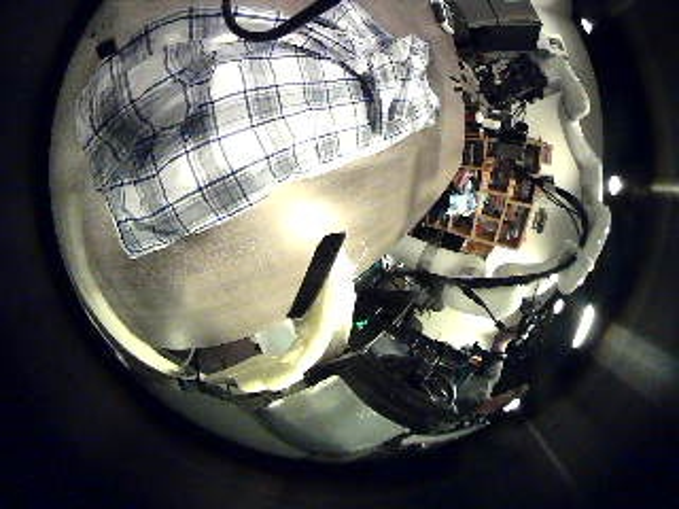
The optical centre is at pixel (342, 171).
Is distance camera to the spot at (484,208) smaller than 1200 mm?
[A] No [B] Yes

[A]

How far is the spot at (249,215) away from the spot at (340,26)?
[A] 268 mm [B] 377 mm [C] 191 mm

[A]

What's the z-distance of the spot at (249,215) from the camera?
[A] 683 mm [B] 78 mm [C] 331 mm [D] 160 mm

[D]

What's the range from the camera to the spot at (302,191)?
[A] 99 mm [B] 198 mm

[B]

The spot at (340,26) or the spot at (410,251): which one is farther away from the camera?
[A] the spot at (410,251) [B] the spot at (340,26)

[A]

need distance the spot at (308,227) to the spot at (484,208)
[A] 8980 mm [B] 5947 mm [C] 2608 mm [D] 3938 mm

[C]

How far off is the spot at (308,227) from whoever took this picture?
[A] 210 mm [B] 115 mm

[A]

